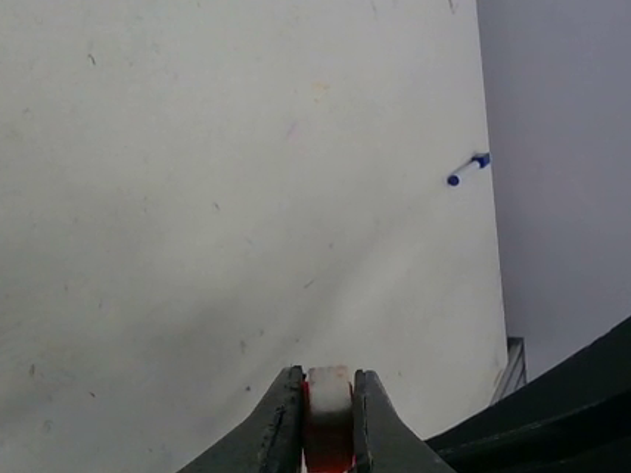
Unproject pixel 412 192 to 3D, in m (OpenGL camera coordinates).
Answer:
(0.075, 0.034, -0.441)

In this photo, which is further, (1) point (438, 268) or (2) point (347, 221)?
(1) point (438, 268)

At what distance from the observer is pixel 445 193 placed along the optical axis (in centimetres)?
50.6

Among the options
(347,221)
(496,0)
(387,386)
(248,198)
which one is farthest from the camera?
(496,0)

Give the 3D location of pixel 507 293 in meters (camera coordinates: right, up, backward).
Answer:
(0.252, -0.075, -0.730)

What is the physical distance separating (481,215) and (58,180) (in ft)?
1.603

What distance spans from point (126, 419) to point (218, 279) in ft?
0.231

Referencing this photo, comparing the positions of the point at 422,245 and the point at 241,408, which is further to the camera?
the point at 422,245

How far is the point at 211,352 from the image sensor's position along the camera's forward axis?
0.807ft

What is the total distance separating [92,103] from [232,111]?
0.073 m

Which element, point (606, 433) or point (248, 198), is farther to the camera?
point (248, 198)

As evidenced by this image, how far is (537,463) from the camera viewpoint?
0.516 feet

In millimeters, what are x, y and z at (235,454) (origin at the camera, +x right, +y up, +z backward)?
(-13, -34, -89)

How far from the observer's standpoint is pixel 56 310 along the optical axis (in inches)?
7.37

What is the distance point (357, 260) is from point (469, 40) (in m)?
0.325

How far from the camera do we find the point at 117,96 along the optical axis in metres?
0.211

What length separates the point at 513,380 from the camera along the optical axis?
0.710 meters

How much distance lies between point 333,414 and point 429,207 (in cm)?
36.5

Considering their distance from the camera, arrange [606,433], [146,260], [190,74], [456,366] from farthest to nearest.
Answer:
1. [456,366]
2. [190,74]
3. [146,260]
4. [606,433]

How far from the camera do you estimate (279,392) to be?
12.2cm

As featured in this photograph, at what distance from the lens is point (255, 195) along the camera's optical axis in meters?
0.276

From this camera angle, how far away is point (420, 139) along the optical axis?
0.458 meters

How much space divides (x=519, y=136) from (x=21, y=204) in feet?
1.944
